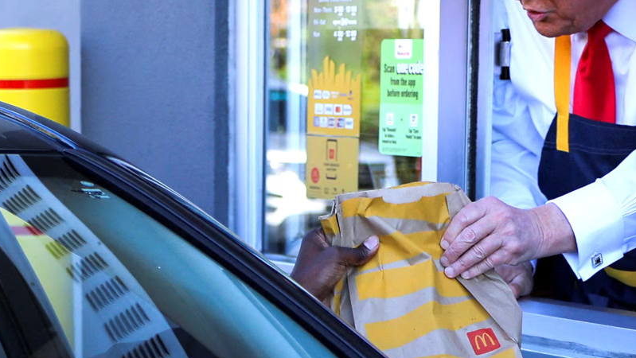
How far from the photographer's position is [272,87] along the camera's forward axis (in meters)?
4.02

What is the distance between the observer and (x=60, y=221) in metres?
1.68

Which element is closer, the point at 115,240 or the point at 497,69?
the point at 115,240

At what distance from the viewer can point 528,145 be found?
3.50 meters

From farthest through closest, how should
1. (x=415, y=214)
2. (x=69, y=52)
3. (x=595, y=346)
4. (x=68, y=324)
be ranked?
(x=69, y=52) → (x=595, y=346) → (x=415, y=214) → (x=68, y=324)

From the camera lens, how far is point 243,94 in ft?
13.1

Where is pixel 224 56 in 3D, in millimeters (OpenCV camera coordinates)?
(-364, -484, 3950)

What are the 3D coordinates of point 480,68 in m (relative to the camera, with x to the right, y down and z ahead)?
(0.57, -0.39, 3.48)

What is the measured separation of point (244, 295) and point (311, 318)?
0.11m

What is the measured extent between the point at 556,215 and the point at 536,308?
0.50 meters

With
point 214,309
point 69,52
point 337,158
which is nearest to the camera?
point 214,309

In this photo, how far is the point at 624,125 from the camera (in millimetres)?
3192

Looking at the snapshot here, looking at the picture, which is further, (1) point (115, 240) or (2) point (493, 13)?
(2) point (493, 13)

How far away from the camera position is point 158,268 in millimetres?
1618

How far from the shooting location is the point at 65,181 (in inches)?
63.2

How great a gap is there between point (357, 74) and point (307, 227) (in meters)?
0.66

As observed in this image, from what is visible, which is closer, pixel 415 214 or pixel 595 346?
pixel 415 214

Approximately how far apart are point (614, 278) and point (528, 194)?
406 millimetres

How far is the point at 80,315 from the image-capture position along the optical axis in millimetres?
1862

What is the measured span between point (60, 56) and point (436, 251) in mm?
2363

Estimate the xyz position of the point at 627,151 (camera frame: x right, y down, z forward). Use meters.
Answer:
(1.00, -0.09, 3.17)

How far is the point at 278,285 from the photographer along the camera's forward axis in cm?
155

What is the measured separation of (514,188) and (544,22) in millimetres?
610
